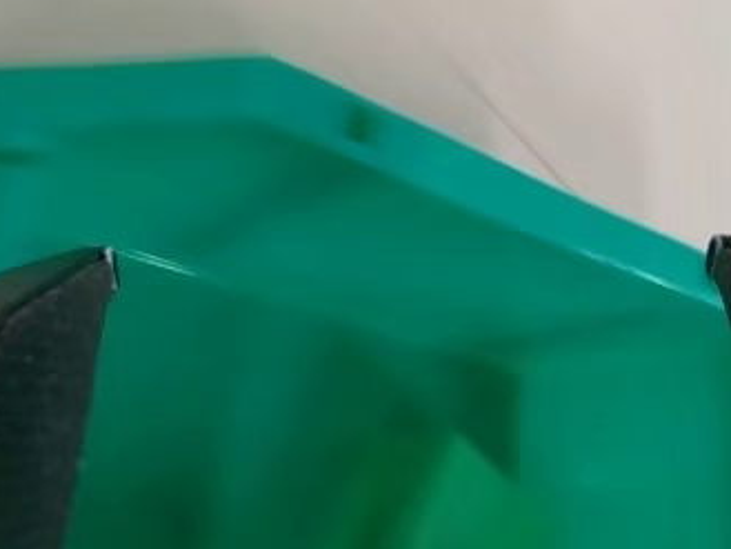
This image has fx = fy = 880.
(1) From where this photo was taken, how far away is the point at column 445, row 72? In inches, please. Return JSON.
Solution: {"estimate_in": 10.6}
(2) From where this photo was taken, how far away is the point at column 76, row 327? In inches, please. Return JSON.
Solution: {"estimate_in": 3.5}
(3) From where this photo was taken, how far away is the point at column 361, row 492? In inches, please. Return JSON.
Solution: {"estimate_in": 8.2}
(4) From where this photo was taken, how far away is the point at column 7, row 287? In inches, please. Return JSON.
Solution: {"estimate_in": 3.2}
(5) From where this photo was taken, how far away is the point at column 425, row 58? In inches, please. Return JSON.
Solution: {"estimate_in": 10.5}
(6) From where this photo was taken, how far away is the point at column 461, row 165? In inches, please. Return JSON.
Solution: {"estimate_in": 5.6}
